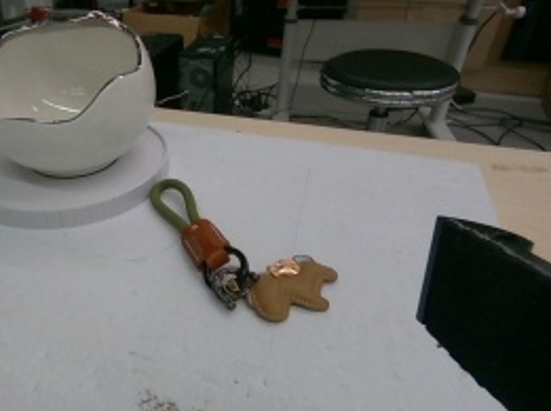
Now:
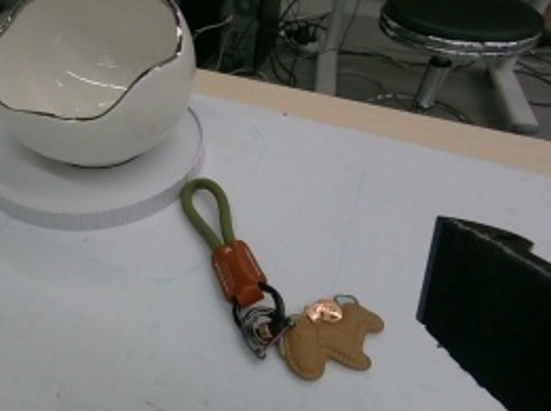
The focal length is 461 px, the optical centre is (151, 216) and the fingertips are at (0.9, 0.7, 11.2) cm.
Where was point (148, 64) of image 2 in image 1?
[114, 74]
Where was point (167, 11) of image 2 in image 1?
[127, 38]
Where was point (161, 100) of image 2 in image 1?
[126, 108]
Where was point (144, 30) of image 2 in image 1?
[107, 60]
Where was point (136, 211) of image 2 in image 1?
[110, 208]
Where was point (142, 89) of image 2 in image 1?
[109, 95]
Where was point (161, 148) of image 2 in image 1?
[129, 158]
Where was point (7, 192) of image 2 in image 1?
out of view
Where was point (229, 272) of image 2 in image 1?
[197, 243]
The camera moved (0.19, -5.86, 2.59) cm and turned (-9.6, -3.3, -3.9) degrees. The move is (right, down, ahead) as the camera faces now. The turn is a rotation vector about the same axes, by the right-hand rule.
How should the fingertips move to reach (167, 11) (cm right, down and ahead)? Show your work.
Match in image 1: (127, 38)
Lens distortion: small
Corrected for the turn = (127, 38) rotated by (9.6, 3.3, 3.9) degrees = (169, -58)
Disparity in y = -58 - 11 = -69 px
Pixels from centre = -58 - 216 = -274 px
Depth = (focal length * move down - pixels from centre * move ahead) / disparity = (461 * (-5.86) - (-274) * 2.59) / (-69) = (-2701.46 - (-709.66)) / (-69) = -1991.8 / (-69) = 28.9 cm
Right of the camera = (x - centre x) * depth / focal length = (167 - 151) * 28.9 / 461 = 1.0 cm
Down from the camera = (y - centre y) * depth / focal length = (11 - 216) * 28.9 / 461 = -12.9 cm
From the fingertips = (right, down, depth) - fingertips = (1.0, -12.9, 28.9) - (0.9, 0.7, 11.2) = (0.1, -13.6, 17.7) cm
Between the fingers? no
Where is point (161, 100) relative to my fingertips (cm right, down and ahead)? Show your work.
Match in image 1: (126, 108)
Lens distortion: small
Corrected for the turn = (126, 108) rotated by (9.6, 3.3, 3.9) degrees = (163, 22)
Disparity in y = 22 - 100 = -78 px
Pixels from centre = 22 - 216 = -194 px
Depth = (focal length * move down - pixels from centre * move ahead) / disparity = (461 * (-5.86) - (-194) * 2.59) / (-78) = (-2701.46 - (-502.46)) / (-78) = -2199 / (-78) = 28.2 cm
Right of the camera = (x - centre x) * depth / focal length = (161 - 151) * 28.2 / 461 = 0.6 cm
Down from the camera = (y - centre y) * depth / focal length = (100 - 216) * 28.2 / 461 = -7.1 cm
From the fingertips = (right, down, depth) - fingertips = (0.6, -7.1, 28.2) - (0.9, 0.7, 11.2) = (-0.3, -7.8, 17.0) cm
Between the fingers? no
